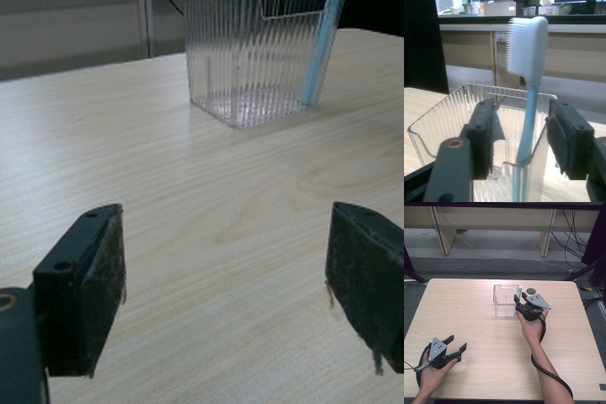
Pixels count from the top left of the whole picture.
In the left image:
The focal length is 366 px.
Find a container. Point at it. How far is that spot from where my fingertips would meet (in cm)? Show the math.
Where the fingertips would meet: pixel (231, 222), depth ≈ 11.2 cm
Container: pixel (254, 58), depth ≈ 27.3 cm
Ahead = object depth − fingertip depth = 27.3 − 11.2 = 16.1 cm
Right of the fingertips ≈ 3.3 cm
Down from the fingertips ≈ -11.4 cm
Total distance = √(ahead² + right² + down²) = √(16.1² + 3.3² + (-11.4)²) = 20.0 cm
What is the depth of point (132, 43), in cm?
149.0
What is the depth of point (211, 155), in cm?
27.0
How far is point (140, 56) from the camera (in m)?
1.545
